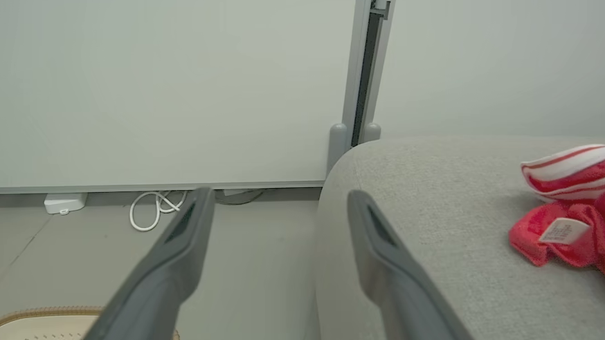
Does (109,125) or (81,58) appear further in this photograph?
(109,125)

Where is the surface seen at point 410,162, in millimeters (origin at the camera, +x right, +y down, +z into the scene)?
(135, -10, 436)

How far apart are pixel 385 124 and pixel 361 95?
92 mm

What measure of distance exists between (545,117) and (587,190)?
2.205 feet

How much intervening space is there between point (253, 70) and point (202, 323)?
51.2 centimetres

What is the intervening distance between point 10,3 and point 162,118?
342mm

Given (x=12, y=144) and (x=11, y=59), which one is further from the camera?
(x=12, y=144)

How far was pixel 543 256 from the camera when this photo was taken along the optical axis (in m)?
0.274

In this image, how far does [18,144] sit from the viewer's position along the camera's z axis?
73.5cm

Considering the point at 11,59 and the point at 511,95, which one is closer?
the point at 11,59

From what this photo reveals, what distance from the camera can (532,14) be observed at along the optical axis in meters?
0.693

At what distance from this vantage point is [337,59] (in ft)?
2.345

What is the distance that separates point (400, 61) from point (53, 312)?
75.7 cm

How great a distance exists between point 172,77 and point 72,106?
23.6 cm

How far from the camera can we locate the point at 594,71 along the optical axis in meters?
0.772

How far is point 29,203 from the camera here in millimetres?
858

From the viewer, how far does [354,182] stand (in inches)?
17.27

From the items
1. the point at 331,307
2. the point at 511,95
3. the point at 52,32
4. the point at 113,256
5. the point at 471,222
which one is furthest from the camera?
the point at 511,95

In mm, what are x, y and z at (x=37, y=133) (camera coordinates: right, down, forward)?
(-607, -86, 726)

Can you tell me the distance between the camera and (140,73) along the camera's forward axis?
0.683 metres

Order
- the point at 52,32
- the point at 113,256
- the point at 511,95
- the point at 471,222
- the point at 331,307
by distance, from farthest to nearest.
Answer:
the point at 511,95, the point at 113,256, the point at 52,32, the point at 331,307, the point at 471,222

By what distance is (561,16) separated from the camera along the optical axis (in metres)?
0.700

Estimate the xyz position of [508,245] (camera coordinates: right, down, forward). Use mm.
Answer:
(180, 67, 301)
